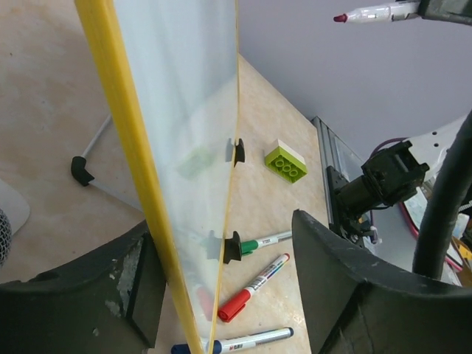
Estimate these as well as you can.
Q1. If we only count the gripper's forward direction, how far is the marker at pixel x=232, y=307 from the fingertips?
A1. 0.5 in

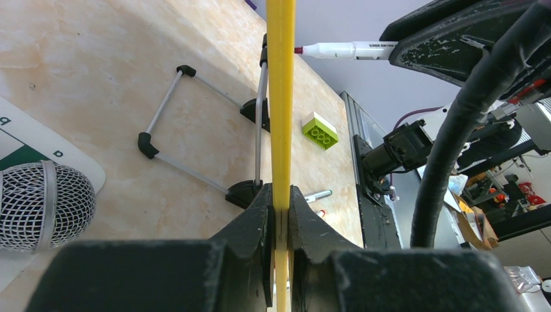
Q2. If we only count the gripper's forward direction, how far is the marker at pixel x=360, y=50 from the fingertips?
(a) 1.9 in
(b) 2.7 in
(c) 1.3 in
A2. b

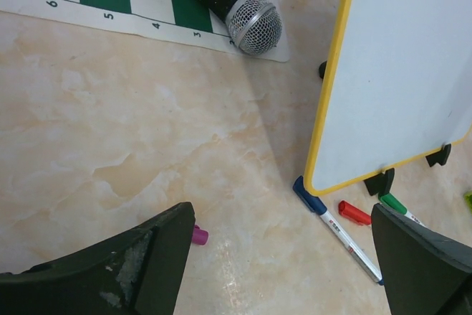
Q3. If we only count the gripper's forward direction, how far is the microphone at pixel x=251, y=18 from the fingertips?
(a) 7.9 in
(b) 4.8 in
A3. a

